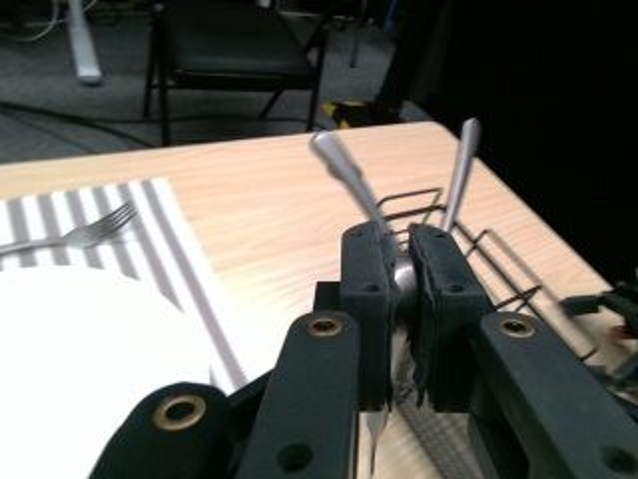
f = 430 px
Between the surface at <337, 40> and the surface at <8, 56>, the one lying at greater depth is the surface at <337, 40>.
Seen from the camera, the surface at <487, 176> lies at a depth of 0.65 m.
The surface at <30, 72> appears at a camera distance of 1.63 m.
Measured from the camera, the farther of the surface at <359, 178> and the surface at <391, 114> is the surface at <391, 114>.
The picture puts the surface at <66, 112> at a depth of 1.52 m.
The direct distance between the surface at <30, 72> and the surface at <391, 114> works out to 1.34 m.
